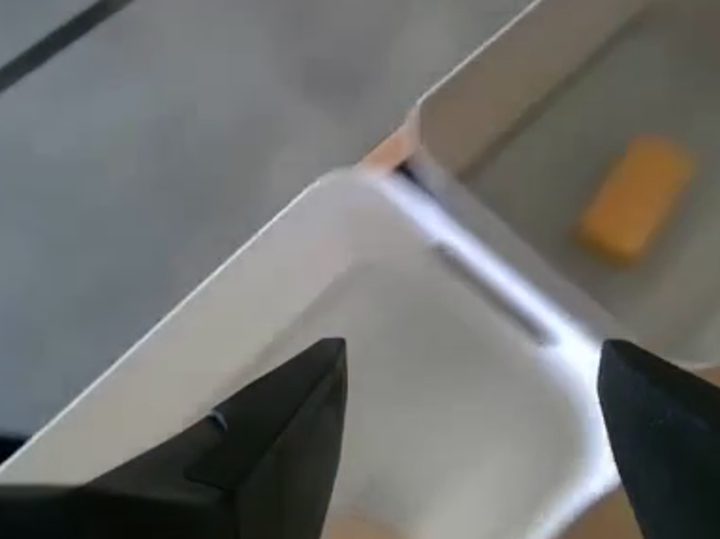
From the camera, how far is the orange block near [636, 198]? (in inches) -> Approximately 11.0 inches.
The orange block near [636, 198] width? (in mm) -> 33 millimetres or so.
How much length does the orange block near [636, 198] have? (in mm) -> 66 millimetres end to end.
